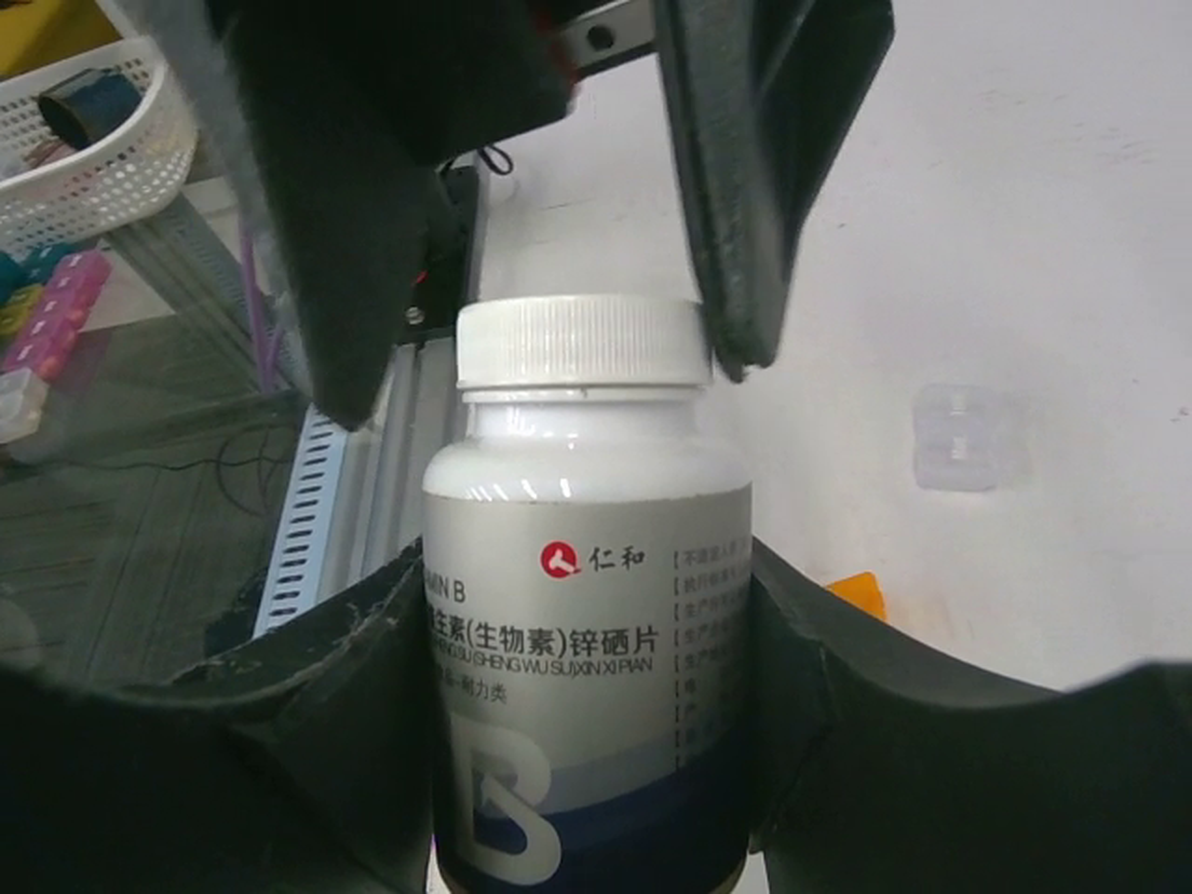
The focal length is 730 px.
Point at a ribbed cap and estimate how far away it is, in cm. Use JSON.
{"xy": [555, 339], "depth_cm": 9.4}
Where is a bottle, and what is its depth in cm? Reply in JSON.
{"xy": [585, 522], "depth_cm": 8.9}
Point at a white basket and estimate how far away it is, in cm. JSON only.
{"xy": [131, 176], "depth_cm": 68.7}
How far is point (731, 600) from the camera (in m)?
0.10
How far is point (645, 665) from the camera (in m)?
0.09
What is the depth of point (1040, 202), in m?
0.49
